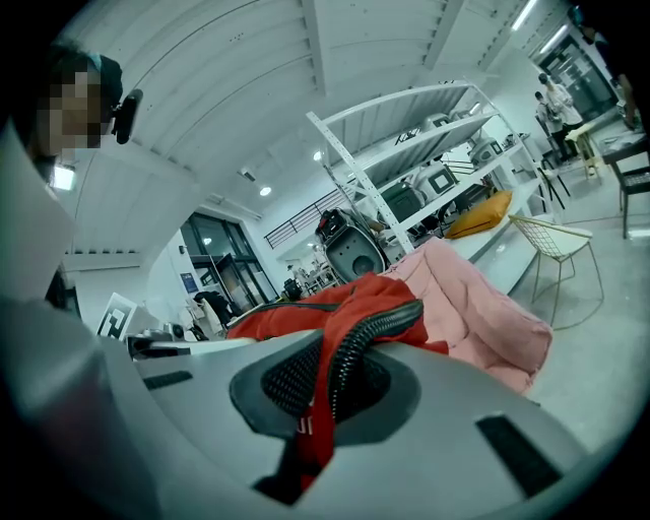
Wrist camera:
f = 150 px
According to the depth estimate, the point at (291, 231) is 247.5 inches from the camera.
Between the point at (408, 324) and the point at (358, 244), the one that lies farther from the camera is the point at (358, 244).
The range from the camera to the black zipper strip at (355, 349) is 3.2 inches.
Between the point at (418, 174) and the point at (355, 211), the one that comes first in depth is the point at (418, 174).
